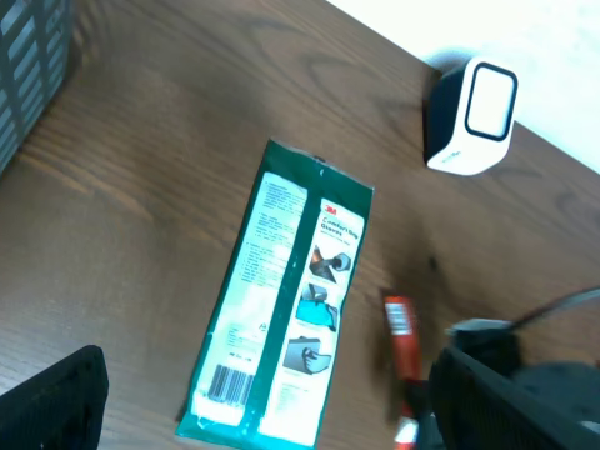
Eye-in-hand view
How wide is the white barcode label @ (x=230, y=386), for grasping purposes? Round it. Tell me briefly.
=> Width-wise, the white barcode label @ (x=230, y=386) comes in at 3 centimeters.
